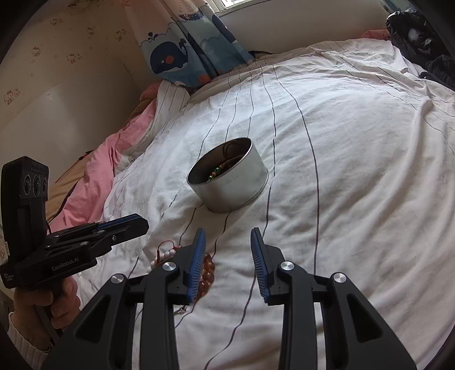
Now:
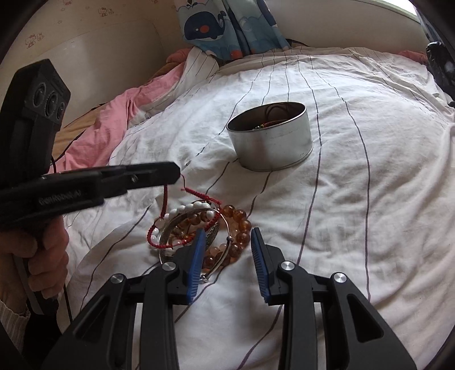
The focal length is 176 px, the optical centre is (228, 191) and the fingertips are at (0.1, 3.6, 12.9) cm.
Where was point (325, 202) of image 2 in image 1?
[274, 236]
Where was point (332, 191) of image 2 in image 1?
[282, 223]
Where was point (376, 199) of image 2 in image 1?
[326, 223]
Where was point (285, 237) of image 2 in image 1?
[240, 272]
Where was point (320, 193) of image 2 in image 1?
[270, 228]
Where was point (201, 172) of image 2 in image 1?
[173, 222]
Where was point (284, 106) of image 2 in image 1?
[238, 141]
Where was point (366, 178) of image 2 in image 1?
[315, 204]
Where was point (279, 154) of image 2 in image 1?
[234, 195]
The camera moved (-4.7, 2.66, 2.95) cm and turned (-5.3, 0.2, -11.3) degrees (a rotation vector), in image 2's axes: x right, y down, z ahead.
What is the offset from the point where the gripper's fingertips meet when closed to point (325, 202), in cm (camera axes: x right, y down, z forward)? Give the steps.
Match in image 1: (274, 236)
Lens distortion: too large to triangulate
Depth by eye ≈ 13.4 cm
Right of the camera ≈ 8.3 cm
Down from the camera ≈ 0.9 cm
From the fingertips = (right, down, depth) - fingertips = (8.3, 0.9, 13.4) - (0.1, 3.6, 12.9) = (8.2, -2.7, 0.5) cm
Between the fingers? no
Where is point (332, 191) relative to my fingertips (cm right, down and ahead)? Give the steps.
Match in image 1: (282, 223)
Lens distortion: too large to triangulate
Depth by eye ≈ 13.7 cm
Right of the camera ≈ 9.3 cm
Down from the camera ≈ 0.0 cm
From the fingertips = (right, down, depth) - fingertips = (9.3, 0.0, 13.7) - (0.1, 3.6, 12.9) = (9.2, -3.6, 0.8) cm
Between the fingers? no
